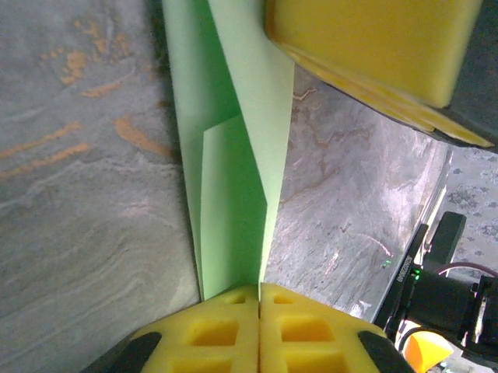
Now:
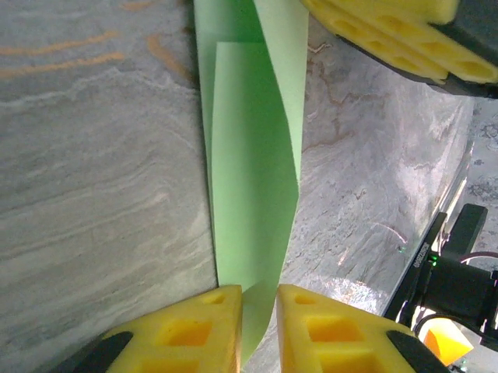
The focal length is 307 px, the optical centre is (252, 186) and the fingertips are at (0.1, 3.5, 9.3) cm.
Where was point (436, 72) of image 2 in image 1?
[424, 126]
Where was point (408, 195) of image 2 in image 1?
[392, 215]
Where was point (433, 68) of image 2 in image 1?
[420, 123]
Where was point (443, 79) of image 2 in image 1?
[430, 131]
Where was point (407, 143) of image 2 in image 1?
[391, 167]
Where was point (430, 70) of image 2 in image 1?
[418, 123]
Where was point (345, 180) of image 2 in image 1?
[330, 217]
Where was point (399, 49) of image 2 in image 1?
[388, 105]
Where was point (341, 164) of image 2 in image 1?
[326, 203]
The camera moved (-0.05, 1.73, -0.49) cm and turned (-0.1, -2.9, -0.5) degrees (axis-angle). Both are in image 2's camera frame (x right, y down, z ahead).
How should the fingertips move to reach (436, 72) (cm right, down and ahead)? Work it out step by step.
In image 1: (424, 126)
Lens distortion: small
With the camera's turn undone = (424, 126) rotated by (0.1, 2.9, 0.5) degrees = (446, 125)
Shift in y = 125 - 72 = 53 px
Pixels from centre = 125 - 186 = -61 px
Depth = (focal length · move down - pixels from centre · move ahead) / shift = (307 · 1.73 - (-61) · (-0.49)) / 53 = (531.11 - 29.89) / 53 = 501.22 / 53 = 9.5 cm
Right of the camera ≈ 5.8 cm
Down from the camera ≈ -3.6 cm
From the fingertips = (right, down, depth) - fingertips = (5.8, -3.6, 9.5) - (0.1, 3.5, 9.3) = (5.7, -7.1, 0.2) cm
Between the fingers? no
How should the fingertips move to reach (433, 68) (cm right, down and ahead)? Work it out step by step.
In image 1: (420, 123)
Lens distortion: small
With the camera's turn undone = (420, 123) rotated by (0.1, 2.9, 0.5) degrees = (441, 122)
Shift in y = 122 - 68 = 54 px
Pixels from centre = 122 - 186 = -64 px
Depth = (focal length · move down - pixels from centre · move ahead) / shift = (307 · 1.73 - (-64) · (-0.49)) / 54 = (531.11 - 31.36) / 54 = 499.75 / 54 = 9.3 cm
Right of the camera = (x - centre x) · depth / focal length = (433 - 252) · 9.3 / 307 = 5.5 cm
Down from the camera = (y - centre y) · depth / focal length = (68 - 186) · 9.3 / 307 = -3.6 cm
From the fingertips = (right, down, depth) - fingertips = (5.5, -3.6, 9.3) - (0.1, 3.5, 9.3) = (5.4, -7.1, 0.0) cm
Between the fingers? no
